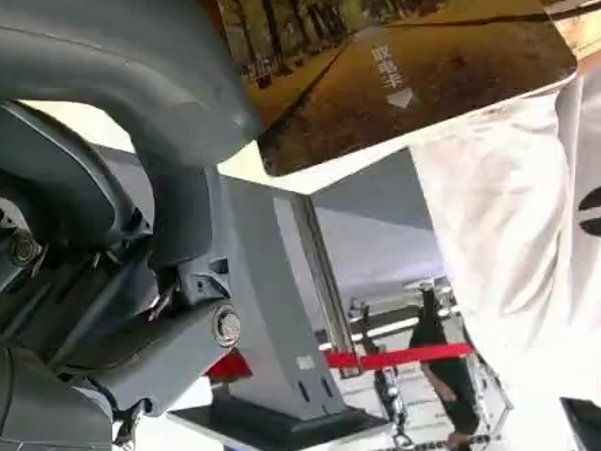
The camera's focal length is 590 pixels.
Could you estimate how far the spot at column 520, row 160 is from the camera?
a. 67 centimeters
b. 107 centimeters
a
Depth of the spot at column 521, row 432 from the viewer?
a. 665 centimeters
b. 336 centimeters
a
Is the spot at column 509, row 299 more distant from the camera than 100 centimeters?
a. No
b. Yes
a
